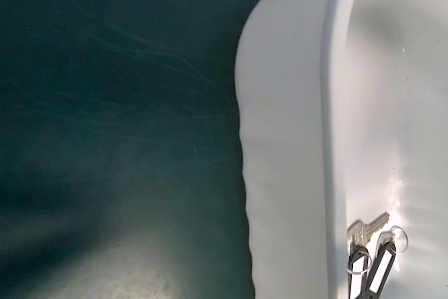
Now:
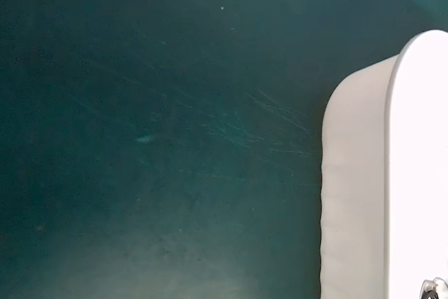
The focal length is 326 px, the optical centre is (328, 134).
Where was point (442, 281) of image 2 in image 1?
[399, 230]
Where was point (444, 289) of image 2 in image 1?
[402, 237]
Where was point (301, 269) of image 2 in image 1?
[226, 266]
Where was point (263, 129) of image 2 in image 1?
[132, 90]
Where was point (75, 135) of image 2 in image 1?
out of view
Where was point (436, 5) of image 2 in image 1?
out of view
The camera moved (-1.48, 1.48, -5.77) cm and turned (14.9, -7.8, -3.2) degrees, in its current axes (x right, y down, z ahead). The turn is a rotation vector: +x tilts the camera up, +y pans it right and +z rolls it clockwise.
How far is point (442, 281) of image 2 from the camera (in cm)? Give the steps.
Match in image 1: (399, 230)
Lens distortion: small, but non-square pixels can throw off triangulation
Depth ≈ 26.8 cm
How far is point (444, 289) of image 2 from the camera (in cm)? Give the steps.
Match in image 1: (402, 237)
Lens distortion: small, but non-square pixels can throw off triangulation
Depth ≈ 26.7 cm
